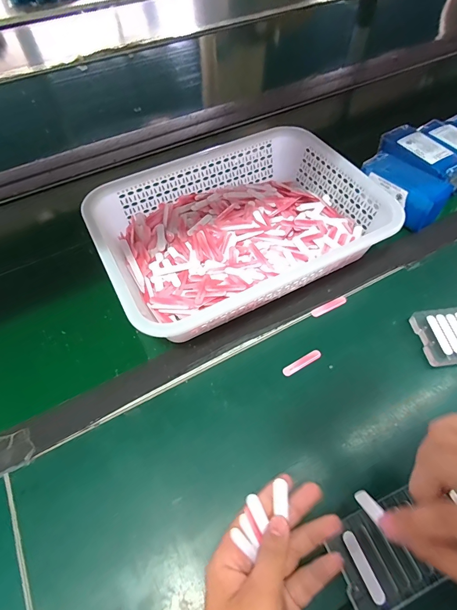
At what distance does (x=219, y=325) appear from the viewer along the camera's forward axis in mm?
432

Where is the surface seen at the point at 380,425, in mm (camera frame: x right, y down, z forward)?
(160, 126, 364)

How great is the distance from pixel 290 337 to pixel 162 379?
0.528 feet

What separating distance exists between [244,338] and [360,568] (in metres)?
0.24

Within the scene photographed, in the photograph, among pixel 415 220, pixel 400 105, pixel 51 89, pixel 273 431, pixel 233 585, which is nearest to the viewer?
pixel 233 585

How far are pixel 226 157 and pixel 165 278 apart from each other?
0.718 ft

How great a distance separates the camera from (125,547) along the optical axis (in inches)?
12.05

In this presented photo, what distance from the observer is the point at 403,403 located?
375mm

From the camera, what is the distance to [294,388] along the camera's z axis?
1.268 ft

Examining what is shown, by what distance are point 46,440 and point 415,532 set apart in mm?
340

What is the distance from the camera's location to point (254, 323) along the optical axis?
43.0 centimetres

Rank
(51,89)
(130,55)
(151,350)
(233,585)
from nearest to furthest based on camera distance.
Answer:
1. (233,585)
2. (151,350)
3. (51,89)
4. (130,55)

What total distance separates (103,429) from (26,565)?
0.403ft

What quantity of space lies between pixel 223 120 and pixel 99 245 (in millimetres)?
475

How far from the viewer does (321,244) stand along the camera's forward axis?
479 mm

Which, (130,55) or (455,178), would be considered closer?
(455,178)

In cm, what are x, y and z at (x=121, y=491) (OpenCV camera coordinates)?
(-10.2, 17.7, 32.9)

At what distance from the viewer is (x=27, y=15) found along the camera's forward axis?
1.19m

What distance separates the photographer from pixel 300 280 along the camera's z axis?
43.5 centimetres

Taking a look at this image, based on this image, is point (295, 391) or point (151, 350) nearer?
point (295, 391)

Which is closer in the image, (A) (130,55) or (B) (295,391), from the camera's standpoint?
(B) (295,391)

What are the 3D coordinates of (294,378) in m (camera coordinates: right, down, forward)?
(0.075, 0.084, 0.392)

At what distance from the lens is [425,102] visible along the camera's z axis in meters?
1.59
